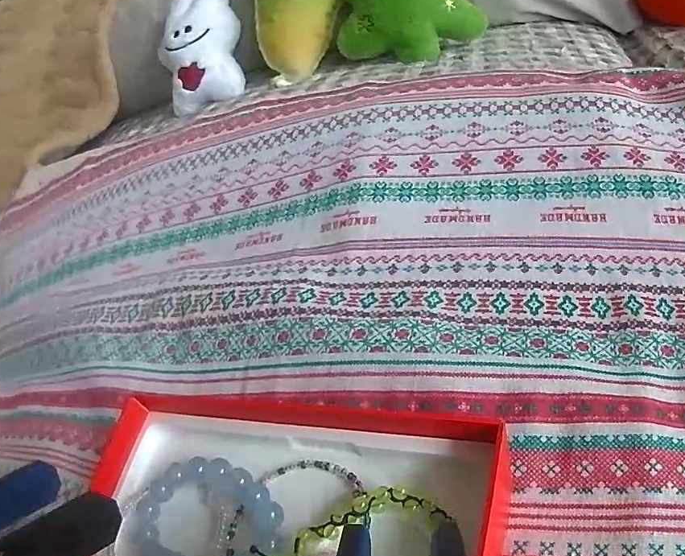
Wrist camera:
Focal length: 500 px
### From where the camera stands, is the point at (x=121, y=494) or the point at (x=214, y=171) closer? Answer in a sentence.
In this photo, of the point at (x=121, y=494) and the point at (x=214, y=171), the one closer to the camera is the point at (x=121, y=494).

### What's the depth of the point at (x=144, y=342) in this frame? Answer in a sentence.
The image puts the point at (x=144, y=342) at a depth of 31.8cm.

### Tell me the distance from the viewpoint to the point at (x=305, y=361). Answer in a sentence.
In this image, the depth of the point at (x=305, y=361) is roughly 25.7cm.

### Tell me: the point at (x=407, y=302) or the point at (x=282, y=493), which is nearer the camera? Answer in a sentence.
Of the point at (x=407, y=302) and the point at (x=282, y=493), the one in front from the camera's view is the point at (x=282, y=493).

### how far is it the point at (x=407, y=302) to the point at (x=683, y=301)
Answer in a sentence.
The vector from the point at (x=407, y=302) to the point at (x=683, y=301) has a length of 15.3cm.

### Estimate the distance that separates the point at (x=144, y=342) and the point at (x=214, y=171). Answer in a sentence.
The point at (x=144, y=342) and the point at (x=214, y=171) sit about 17.8cm from each other.

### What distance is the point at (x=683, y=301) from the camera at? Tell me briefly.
The point at (x=683, y=301) is at a depth of 22.2cm.

